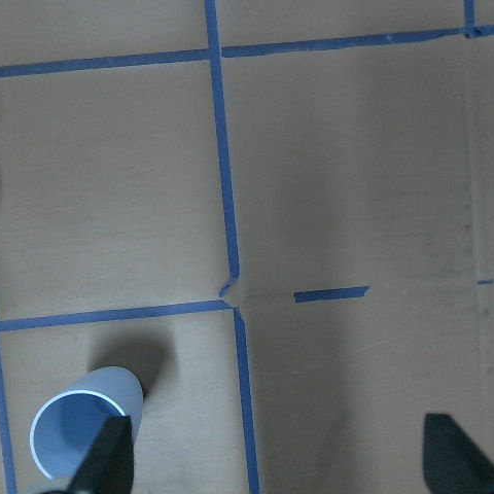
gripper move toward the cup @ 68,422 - 16.8 cm left, 12.3 cm down, 25.0 cm forward
